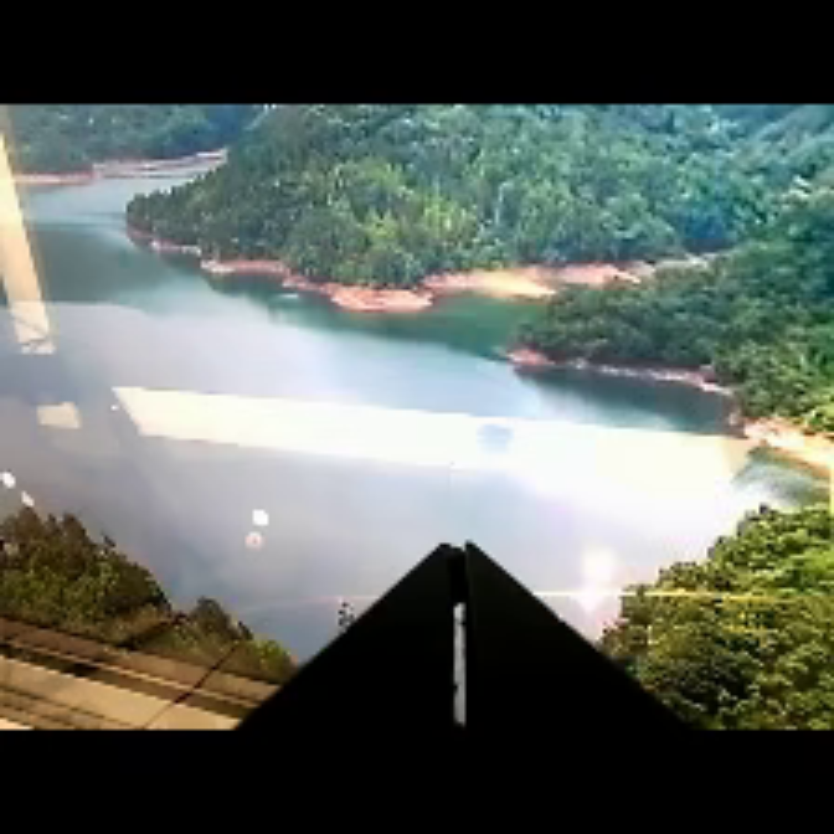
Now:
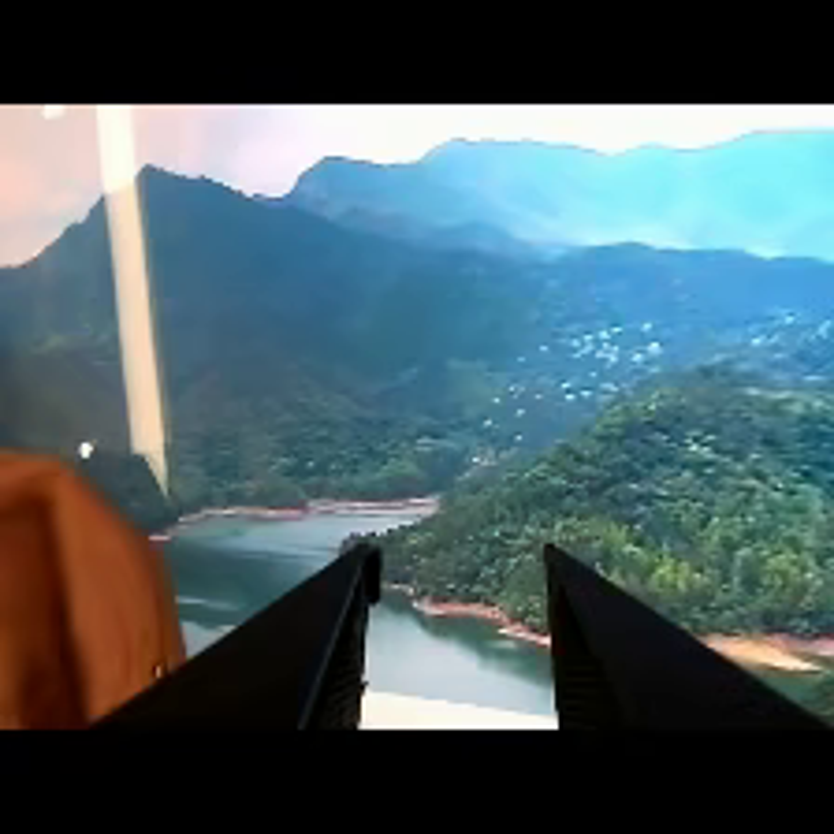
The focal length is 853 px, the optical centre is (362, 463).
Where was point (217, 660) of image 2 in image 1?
on the gripper
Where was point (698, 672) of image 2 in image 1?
on the gripper
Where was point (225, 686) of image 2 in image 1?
on the gripper
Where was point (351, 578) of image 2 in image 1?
on the gripper
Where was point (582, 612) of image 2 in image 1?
on the gripper
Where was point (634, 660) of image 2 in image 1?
on the gripper
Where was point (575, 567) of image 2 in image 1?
on the gripper
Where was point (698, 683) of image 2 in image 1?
on the gripper
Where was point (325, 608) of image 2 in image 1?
on the gripper
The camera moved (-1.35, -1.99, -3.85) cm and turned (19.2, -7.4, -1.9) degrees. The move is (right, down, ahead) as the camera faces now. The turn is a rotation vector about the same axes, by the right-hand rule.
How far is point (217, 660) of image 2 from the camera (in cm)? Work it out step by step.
In image 1: it moves with the camera, so can't triangulate
Estimated depth ≈ 11.5 cm
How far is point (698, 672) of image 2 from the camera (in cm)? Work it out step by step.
In image 1: it moves with the camera, so can't triangulate
Estimated depth ≈ 11.2 cm
